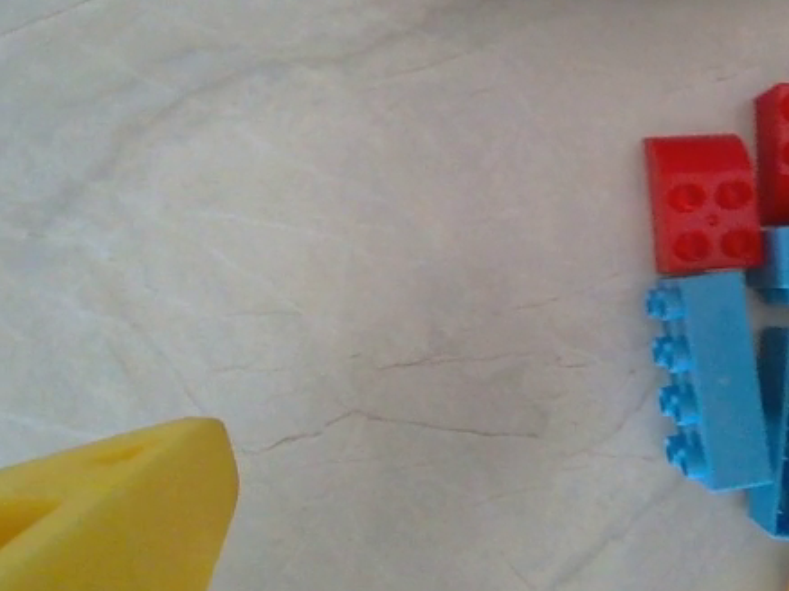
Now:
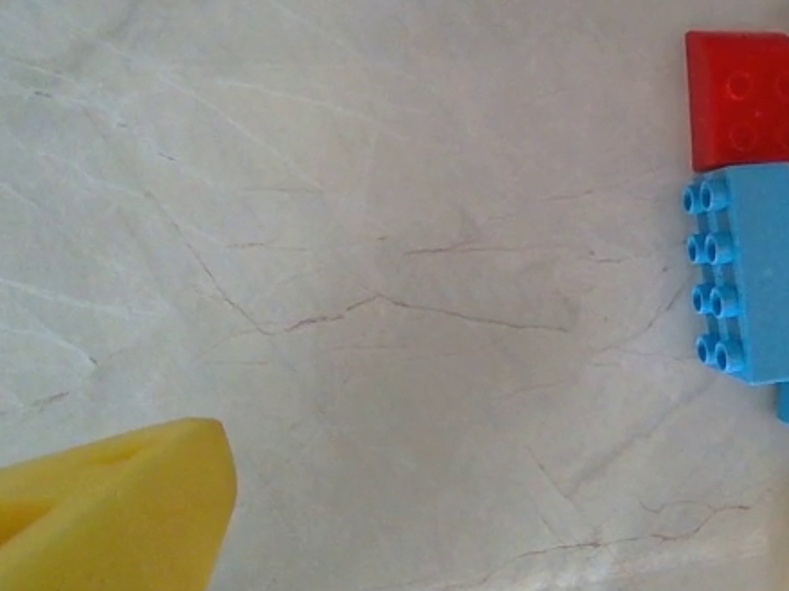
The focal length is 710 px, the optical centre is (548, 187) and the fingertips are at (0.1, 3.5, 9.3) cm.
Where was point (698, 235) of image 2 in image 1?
[661, 340]
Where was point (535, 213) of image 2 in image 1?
[503, 323]
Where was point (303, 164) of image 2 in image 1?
[279, 288]
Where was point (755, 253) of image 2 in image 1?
[710, 362]
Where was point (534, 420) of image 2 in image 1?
[508, 526]
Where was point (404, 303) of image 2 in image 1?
[378, 417]
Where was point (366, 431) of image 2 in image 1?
[346, 544]
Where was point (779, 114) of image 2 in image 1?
[734, 218]
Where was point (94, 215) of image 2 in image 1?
[85, 347]
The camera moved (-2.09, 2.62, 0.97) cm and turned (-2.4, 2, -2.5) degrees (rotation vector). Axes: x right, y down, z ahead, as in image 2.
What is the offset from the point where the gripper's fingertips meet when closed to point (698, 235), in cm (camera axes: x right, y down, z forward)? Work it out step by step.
Same point in image 1: (661, 340)
Lens distortion: small
With the camera's turn undone = (661, 340) rotated by (2.4, -2, 2.5) degrees = (629, 313)
Disparity in y = 313 - 235 = 78 px
Pixels from centre = 313 - 187 = 126 px
Depth = (focal length × move down - pixels from centre × move ahead) / disparity = (710 × 2.62 - 126 × 0.97) / 78 = (1860.2 - 122.22) / 78 = 1737.98 / 78 = 22.3 cm
Right of the camera = (x - centre x) × depth / focal length = (698 - 548) × 22.3 / 710 = 4.7 cm
Down from the camera = (y - centre y) × depth / focal length = (235 - 187) × 22.3 / 710 = 1.5 cm
Offset = (right, down, depth) - fingertips = (4.7, 1.5, 22.3) - (0.1, 3.5, 9.3) = (4.6, -2.0, 13.0) cm
Would the fingertips close on that exact spot? no
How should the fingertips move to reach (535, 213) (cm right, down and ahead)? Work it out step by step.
Same point in image 1: (503, 323)
Lens distortion: small
With the camera's turn undone = (503, 323) rotated by (2.4, -2, 2.5) degrees = (473, 290)
Disparity in y = 290 - 213 = 77 px
Pixels from centre = 290 - 187 = 103 px
Depth = (focal length × move down - pixels from centre × move ahead) / disparity = (710 × 2.62 - 103 × 0.97) / 77 = (1860.2 - 99.91) / 77 = 1760.29 / 77 = 22.9 cm
Right of the camera = (x - centre x) × depth / focal length = (535 - 548) × 22.9 / 710 = -0.4 cm
Down from the camera = (y - centre y) × depth / focal length = (213 - 187) × 22.9 / 710 = 0.8 cm
Offset = (right, down, depth) - fingertips = (-0.4, 0.8, 22.9) - (0.1, 3.5, 9.3) = (-0.5, -2.7, 13.6) cm
Would the fingertips close on that exact spot? no
